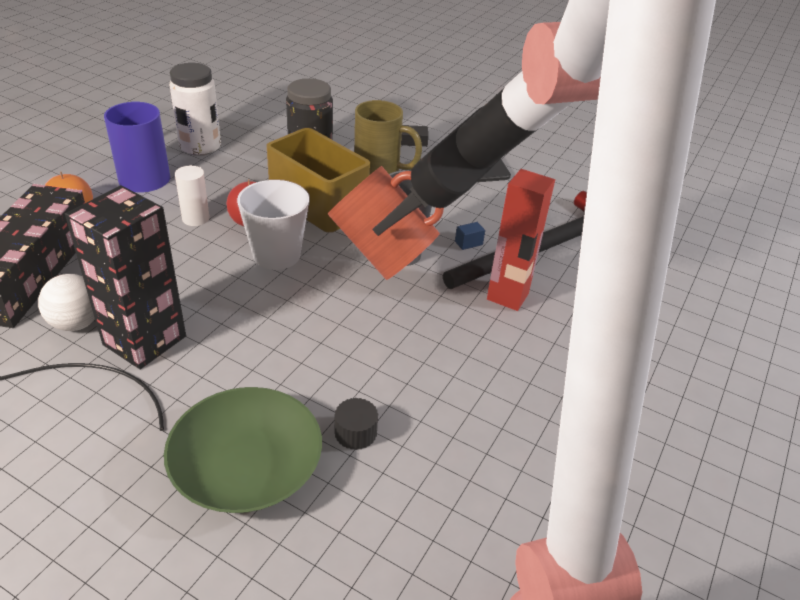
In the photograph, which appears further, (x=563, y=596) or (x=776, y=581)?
(x=776, y=581)

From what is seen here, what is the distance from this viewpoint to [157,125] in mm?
1052

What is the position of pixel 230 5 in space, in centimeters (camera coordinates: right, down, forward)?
(-39.1, -67.9, 168.8)

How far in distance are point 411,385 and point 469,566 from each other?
0.23 meters

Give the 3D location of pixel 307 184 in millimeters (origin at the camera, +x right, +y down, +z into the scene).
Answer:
(-129, -161, 1023)

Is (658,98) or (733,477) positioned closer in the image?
(658,98)

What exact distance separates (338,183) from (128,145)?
0.31 m

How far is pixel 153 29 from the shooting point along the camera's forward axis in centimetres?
155.6

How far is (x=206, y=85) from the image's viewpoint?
111.7 centimetres

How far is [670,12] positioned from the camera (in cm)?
33.5

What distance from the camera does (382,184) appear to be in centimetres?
83.7

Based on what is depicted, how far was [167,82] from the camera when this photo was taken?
137.2cm

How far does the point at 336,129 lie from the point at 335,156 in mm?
213

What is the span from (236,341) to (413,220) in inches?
10.02

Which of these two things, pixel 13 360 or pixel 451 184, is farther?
pixel 13 360

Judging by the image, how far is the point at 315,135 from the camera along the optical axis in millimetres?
1092

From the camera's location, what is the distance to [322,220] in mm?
1038
